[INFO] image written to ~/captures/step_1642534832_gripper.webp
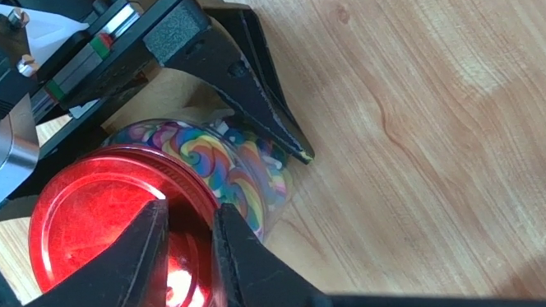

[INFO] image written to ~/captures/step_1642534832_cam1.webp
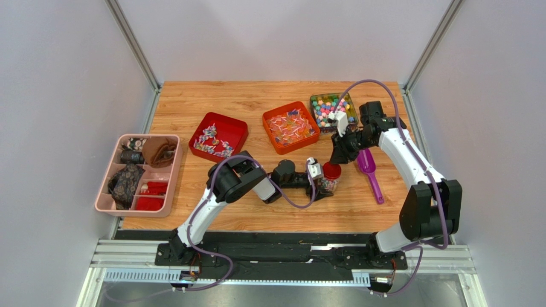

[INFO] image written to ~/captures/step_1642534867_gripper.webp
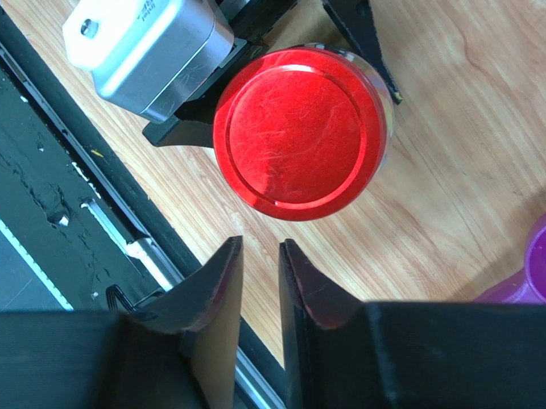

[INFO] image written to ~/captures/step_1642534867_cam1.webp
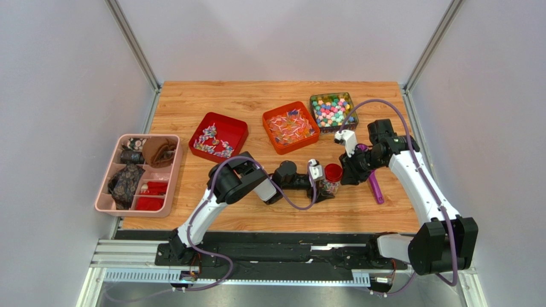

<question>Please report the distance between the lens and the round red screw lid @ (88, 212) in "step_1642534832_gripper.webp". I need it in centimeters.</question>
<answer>15.5 centimeters</answer>
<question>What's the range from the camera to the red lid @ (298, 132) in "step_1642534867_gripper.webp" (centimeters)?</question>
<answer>12.9 centimeters</answer>
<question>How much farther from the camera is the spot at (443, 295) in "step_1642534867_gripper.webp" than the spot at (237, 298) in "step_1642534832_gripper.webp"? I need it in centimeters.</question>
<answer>18.9 centimeters</answer>
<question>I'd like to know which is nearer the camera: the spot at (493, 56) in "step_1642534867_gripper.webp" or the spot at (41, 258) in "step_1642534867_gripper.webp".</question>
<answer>the spot at (493, 56) in "step_1642534867_gripper.webp"</answer>
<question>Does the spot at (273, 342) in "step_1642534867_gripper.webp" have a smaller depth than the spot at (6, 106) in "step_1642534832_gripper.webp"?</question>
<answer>no</answer>
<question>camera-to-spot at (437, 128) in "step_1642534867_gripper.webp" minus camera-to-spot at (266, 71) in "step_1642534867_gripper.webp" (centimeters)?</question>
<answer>11.3 centimeters</answer>
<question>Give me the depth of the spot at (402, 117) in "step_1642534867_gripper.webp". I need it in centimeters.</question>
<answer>24.3 centimeters</answer>
